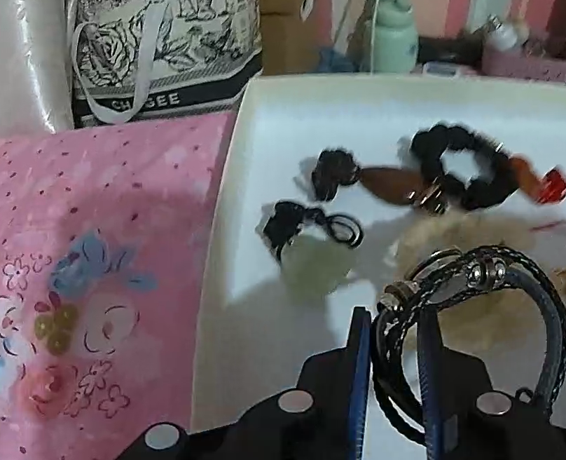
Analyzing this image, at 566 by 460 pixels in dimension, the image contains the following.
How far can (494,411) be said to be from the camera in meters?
0.068

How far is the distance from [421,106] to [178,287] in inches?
7.17

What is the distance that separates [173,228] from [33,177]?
140mm

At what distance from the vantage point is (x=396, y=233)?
0.219 meters

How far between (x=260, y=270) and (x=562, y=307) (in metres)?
0.142

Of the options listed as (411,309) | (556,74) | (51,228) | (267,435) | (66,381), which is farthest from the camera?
(556,74)

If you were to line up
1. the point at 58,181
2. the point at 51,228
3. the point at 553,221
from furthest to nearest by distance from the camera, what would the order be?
the point at 58,181
the point at 51,228
the point at 553,221

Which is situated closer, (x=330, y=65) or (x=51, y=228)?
(x=51, y=228)

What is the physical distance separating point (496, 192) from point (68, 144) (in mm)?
299

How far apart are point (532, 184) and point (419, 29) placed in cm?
73.0

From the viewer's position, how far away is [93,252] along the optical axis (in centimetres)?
21.5

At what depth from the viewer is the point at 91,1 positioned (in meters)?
0.423

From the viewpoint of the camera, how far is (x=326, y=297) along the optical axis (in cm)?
20.3

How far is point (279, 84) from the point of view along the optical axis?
0.854 feet

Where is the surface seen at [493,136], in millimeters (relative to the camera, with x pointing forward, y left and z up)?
(253, -135, 61)

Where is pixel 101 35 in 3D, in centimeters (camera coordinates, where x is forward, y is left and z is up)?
(45.1, 23.1, 22.2)

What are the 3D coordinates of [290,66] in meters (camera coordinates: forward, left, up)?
(0.665, -0.004, 0.261)

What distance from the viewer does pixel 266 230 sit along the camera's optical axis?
21.5 cm

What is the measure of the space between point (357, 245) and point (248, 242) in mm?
57

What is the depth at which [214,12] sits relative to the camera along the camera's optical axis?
0.451 metres

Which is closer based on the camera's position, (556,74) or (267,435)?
(267,435)

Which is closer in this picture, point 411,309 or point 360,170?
point 411,309

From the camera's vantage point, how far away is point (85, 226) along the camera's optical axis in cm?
24.0
